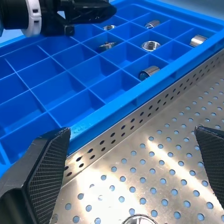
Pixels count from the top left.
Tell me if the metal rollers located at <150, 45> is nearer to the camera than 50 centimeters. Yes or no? yes
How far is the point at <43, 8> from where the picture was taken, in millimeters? 199 millimeters
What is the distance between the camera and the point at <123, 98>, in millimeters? 203 millimeters
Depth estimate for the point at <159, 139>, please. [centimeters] 23.4 centimeters
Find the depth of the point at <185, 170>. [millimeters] 208 millimeters
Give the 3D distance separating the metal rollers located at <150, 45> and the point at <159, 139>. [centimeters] 16.9 centimeters
